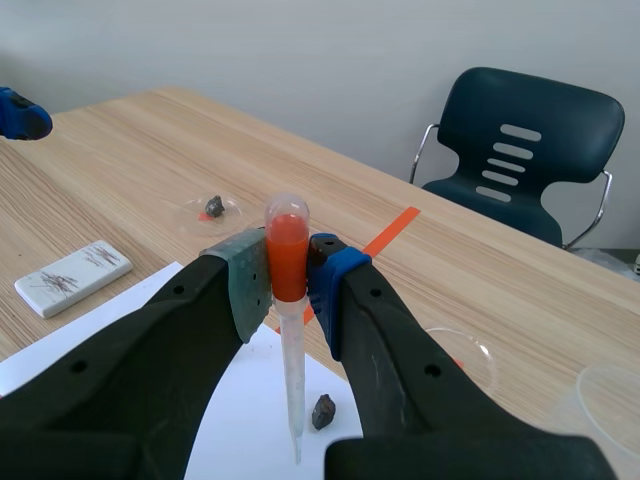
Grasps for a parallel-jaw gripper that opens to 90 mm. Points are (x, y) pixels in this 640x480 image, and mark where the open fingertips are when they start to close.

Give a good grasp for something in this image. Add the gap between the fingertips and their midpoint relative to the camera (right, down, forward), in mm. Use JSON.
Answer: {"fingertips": [[303, 405], [343, 424]], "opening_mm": 40, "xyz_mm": [-3, 158, 348]}

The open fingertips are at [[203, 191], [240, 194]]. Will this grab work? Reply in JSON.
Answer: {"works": false, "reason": "misses"}

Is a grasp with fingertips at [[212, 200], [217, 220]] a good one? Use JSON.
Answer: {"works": true}

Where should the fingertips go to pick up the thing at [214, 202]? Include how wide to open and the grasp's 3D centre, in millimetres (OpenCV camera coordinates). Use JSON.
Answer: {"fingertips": [[196, 206], [234, 212]], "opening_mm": 55, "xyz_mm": [-159, -41, 559]}

